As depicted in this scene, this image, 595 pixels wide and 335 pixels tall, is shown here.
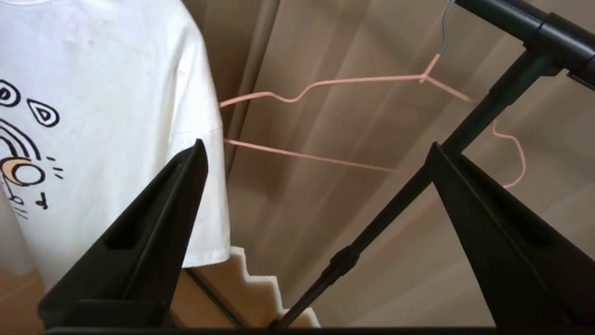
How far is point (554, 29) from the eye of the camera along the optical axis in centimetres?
21.8

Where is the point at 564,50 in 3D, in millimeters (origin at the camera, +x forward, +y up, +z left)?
(219, 86, -198)

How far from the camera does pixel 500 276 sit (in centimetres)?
10.7

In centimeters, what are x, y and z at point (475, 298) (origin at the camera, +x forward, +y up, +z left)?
(68.3, -30.1, -41.3)

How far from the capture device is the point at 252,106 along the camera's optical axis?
79.8 centimetres

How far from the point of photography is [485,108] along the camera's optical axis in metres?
0.266

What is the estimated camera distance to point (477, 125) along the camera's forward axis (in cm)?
27.5

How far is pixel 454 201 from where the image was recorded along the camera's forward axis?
0.140 meters

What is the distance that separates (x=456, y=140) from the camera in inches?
11.51

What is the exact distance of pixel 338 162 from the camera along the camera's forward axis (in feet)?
2.369

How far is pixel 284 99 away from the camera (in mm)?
718

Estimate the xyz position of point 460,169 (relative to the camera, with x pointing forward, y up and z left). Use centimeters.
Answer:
(14.0, -0.1, -7.7)
